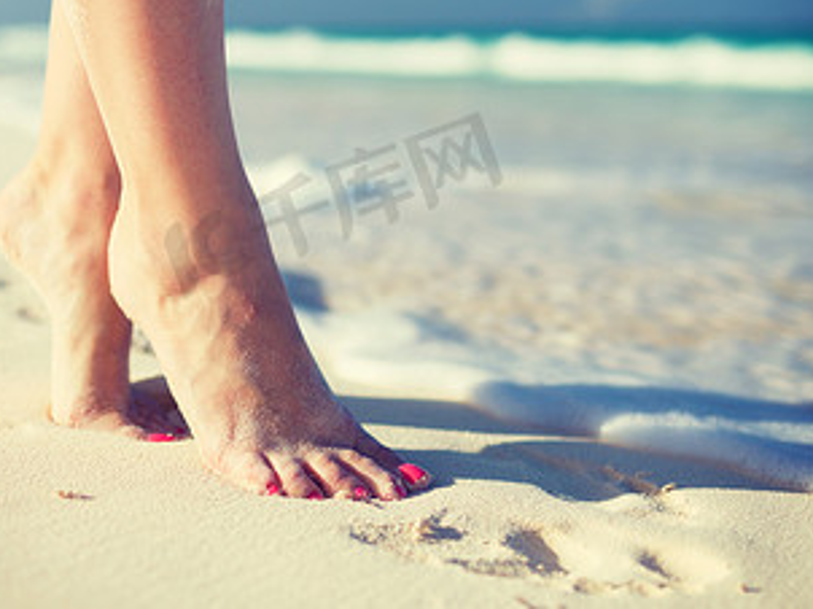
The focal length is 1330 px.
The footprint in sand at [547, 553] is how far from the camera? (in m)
about 0.715 m
